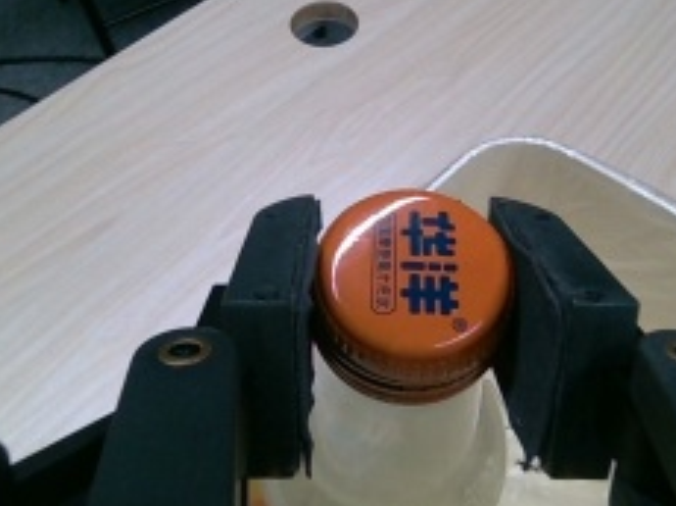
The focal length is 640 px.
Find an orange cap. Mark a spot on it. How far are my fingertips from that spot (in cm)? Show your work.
Where the fingertips would meet: at (404, 263), depth ≈ 11.4 cm
Orange cap: at (412, 286), depth ≈ 8.7 cm
Forward = object depth - fingertip depth = 8.7 - 11.4 = -2.7 cm
Right of the fingertips ≈ -0.1 cm
Down from the fingertips ≈ 0.2 cm
Straight-line distance = sqrt(forward^2 + right^2 + down^2) = sqrt((-2.7)^2 + (-0.1)^2 + 0.2^2) = 2.7 cm
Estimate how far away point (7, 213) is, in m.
0.379
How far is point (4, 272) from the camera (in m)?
0.357
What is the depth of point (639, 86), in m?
0.426
